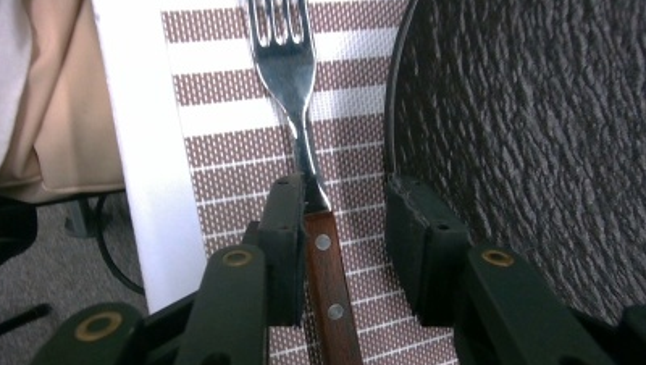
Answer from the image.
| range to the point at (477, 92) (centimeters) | 14.0 |
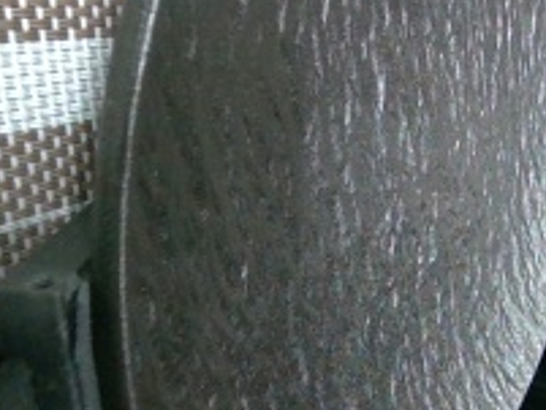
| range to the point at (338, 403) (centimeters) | 12.9 |
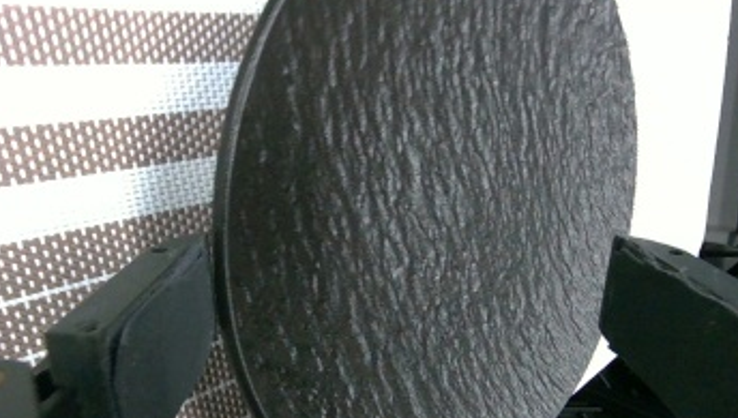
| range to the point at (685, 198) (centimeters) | 34.0 |
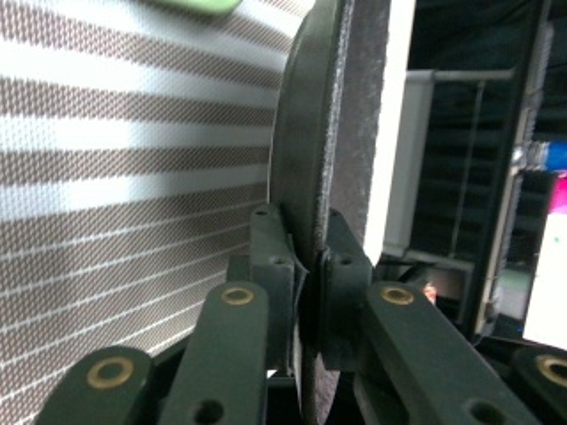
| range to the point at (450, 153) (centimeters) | 176.2 |
